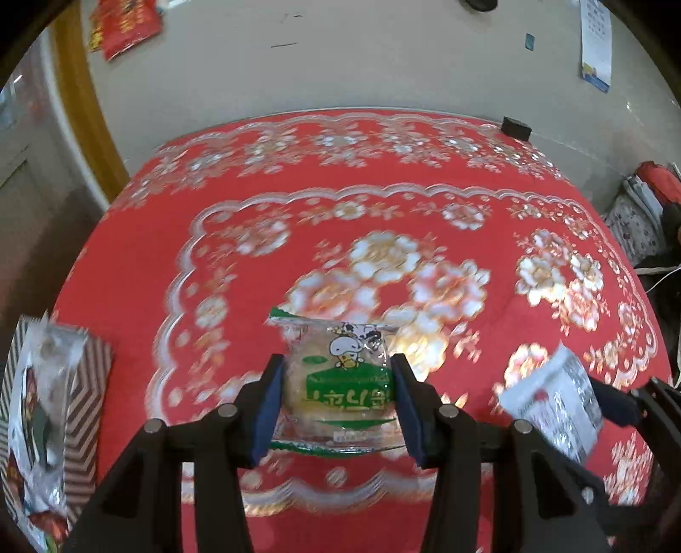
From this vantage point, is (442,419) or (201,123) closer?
(442,419)

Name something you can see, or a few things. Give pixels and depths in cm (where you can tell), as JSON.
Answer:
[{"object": "bench", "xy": [149, 276], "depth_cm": 20.7}, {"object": "brown-and-white striped box", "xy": [85, 408]}, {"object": "crinkled clear-and-white snack bag", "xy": [38, 408]}]

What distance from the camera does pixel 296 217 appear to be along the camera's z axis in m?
0.239

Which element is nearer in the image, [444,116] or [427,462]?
[427,462]

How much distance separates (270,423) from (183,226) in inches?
9.65

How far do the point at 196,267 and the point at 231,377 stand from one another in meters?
0.110

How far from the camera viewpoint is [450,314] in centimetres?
17.8

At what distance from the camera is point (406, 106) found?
0.453 meters

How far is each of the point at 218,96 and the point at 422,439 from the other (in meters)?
0.625

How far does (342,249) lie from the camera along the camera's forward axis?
0.215 metres

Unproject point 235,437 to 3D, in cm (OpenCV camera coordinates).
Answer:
(-3.2, 4.5, 6.8)

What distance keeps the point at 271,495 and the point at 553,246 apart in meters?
0.346

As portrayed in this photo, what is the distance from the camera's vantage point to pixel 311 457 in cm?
12.8

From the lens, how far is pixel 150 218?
260 millimetres

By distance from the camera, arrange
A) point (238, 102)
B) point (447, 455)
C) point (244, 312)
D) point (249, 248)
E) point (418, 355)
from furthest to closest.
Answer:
point (238, 102), point (249, 248), point (244, 312), point (418, 355), point (447, 455)

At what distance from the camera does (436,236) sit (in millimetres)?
222

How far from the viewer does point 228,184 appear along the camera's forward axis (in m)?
0.282

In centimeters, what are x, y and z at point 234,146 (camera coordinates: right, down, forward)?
(-16.4, -23.5, 35.1)
